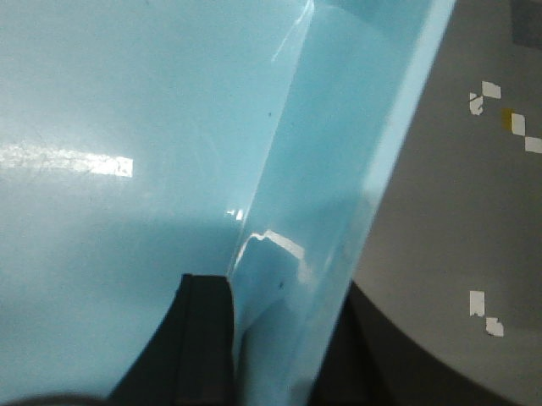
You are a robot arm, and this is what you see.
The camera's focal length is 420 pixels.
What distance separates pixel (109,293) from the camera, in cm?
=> Depth: 17.1 centimeters.
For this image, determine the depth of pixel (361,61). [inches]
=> Close to 4.4 inches.
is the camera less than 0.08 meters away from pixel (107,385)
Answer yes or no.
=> no
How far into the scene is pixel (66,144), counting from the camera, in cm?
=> Close to 16.0 centimeters.
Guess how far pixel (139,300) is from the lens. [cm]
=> Around 17.3 centimeters.
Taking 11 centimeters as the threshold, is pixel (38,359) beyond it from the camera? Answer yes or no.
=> yes
